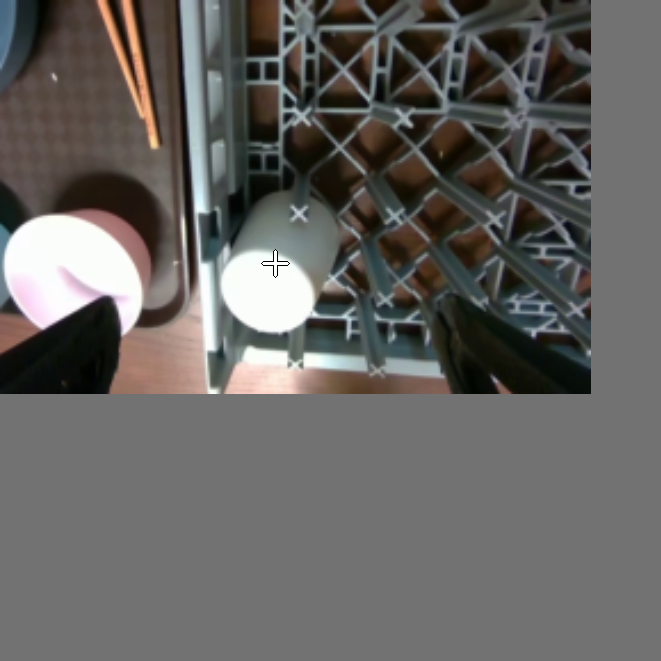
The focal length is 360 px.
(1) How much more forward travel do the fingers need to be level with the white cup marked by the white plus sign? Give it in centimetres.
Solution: 10.0 cm.
